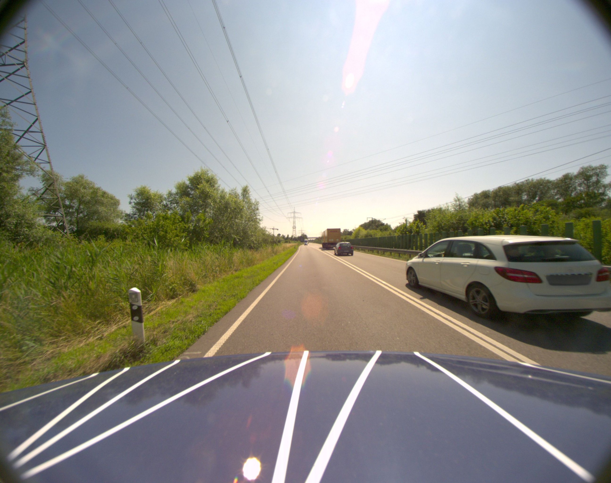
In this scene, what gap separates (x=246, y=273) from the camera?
11208 mm

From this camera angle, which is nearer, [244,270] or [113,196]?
[244,270]

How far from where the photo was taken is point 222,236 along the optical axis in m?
19.8

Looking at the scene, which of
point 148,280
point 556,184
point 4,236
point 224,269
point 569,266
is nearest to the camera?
point 569,266

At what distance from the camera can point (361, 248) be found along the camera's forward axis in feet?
104

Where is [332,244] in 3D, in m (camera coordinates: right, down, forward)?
(4.62, 0.14, 39.29)

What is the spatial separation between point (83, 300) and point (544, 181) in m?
70.6

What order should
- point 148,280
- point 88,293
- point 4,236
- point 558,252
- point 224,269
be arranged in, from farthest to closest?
point 4,236
point 224,269
point 148,280
point 88,293
point 558,252

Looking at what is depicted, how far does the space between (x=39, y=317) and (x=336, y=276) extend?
344 inches

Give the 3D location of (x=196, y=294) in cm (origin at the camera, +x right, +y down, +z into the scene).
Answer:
(-366, 167, 711)

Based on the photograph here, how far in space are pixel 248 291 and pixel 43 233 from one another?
1856 cm

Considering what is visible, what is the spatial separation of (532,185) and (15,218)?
249 ft

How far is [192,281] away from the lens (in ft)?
23.8

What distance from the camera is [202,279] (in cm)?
791

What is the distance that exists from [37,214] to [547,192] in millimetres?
76652

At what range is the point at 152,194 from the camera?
49.4 ft

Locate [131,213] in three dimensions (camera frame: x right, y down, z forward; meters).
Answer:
(-11.59, -2.02, 14.21)

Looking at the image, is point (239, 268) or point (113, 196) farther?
point (113, 196)

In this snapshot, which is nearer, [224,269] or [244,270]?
[224,269]

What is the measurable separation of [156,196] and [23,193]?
9.99 meters

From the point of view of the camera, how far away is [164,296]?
19.4 feet

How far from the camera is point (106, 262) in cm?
745

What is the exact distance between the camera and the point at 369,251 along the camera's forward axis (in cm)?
2891
